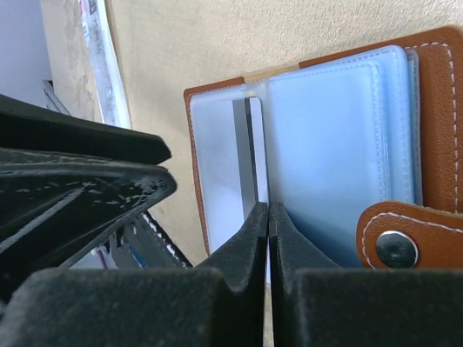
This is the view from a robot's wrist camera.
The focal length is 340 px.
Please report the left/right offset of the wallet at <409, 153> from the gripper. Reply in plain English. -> Lining my fingers up with the wallet at <409, 153> takes a sideways move of 35 mm right.
